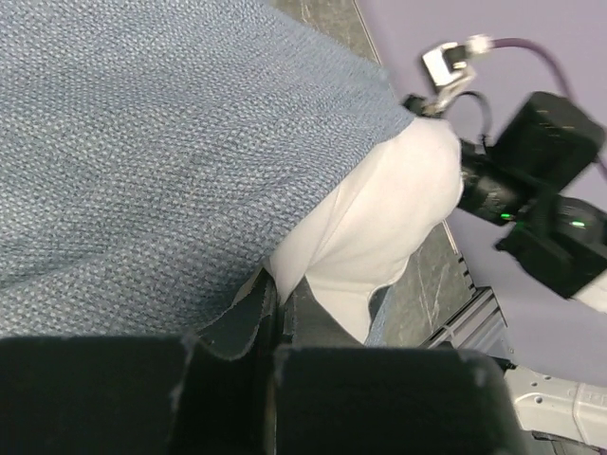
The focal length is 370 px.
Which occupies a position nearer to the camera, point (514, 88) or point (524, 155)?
point (524, 155)

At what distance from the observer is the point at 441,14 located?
659 millimetres

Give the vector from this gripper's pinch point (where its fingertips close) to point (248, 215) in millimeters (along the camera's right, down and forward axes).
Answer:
(-10, -22, -34)

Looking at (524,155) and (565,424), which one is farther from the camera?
(565,424)

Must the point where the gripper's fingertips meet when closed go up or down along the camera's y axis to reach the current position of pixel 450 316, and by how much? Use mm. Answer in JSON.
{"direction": "down", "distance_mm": 142}

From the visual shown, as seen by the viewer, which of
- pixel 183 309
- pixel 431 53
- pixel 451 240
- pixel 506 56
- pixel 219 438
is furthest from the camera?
pixel 451 240

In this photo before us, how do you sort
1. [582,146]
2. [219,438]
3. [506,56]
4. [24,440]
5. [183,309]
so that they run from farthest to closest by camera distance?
[506,56]
[582,146]
[183,309]
[219,438]
[24,440]

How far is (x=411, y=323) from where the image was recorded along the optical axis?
61.8 cm

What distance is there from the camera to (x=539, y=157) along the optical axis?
0.294 m

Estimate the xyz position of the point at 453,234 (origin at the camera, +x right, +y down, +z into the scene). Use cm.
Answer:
(32.1, 1.0, 78.4)

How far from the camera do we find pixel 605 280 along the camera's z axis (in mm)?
298

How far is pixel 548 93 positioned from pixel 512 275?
521 millimetres

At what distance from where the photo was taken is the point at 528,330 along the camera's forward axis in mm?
737

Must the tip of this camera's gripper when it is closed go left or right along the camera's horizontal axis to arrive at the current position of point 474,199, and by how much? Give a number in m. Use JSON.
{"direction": "right", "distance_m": 0.163}

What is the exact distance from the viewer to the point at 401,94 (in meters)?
0.769

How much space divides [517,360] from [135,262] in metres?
0.874

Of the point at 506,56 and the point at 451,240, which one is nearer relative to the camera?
the point at 506,56

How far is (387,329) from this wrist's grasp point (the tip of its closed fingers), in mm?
477

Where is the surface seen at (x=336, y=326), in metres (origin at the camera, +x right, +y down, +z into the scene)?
(0.008, 0.023, 0.087)

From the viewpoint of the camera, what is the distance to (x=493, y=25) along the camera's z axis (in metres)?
0.604

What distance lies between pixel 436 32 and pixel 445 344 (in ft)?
1.849

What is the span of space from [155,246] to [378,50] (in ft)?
2.556

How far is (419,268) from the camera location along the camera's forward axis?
65.8 centimetres

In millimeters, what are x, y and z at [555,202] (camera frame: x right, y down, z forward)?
(214, -23, 310)

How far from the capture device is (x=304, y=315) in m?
0.094

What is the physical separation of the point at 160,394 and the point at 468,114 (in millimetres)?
761

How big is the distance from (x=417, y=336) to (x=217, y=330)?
59.9cm
